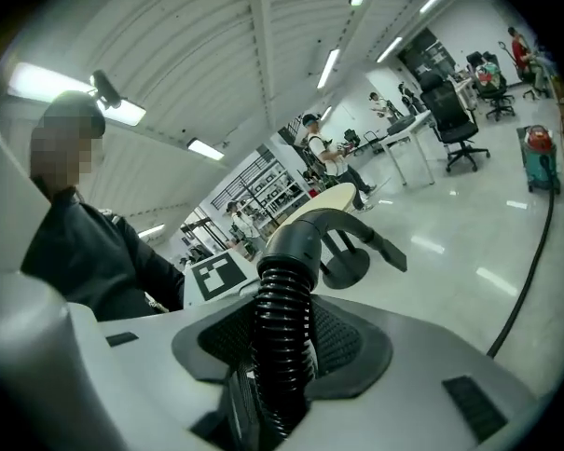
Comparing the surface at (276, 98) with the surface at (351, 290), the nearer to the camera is the surface at (351, 290).
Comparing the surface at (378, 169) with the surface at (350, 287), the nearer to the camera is the surface at (350, 287).
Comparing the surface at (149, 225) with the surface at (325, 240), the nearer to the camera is the surface at (325, 240).
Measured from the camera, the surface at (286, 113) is 3.62 m away.
